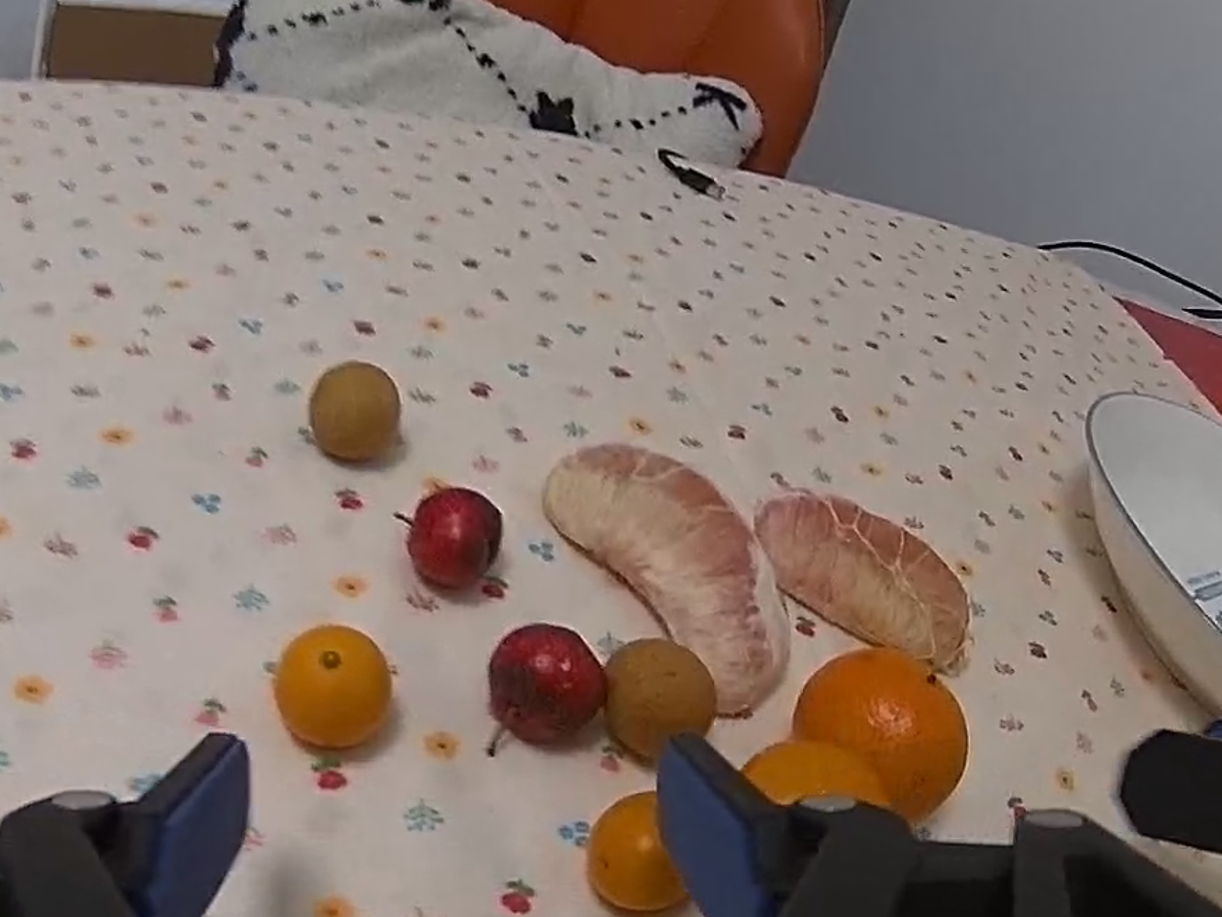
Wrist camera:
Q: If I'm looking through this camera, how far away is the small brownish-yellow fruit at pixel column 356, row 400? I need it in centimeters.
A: 27.4 cm
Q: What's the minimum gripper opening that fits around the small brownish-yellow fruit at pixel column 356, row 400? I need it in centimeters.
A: 2.5 cm
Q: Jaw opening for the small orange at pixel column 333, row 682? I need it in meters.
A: 0.023 m
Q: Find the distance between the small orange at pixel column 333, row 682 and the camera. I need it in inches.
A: 7.9 in
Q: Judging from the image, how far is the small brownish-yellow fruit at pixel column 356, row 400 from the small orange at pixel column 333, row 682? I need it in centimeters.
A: 9.7 cm
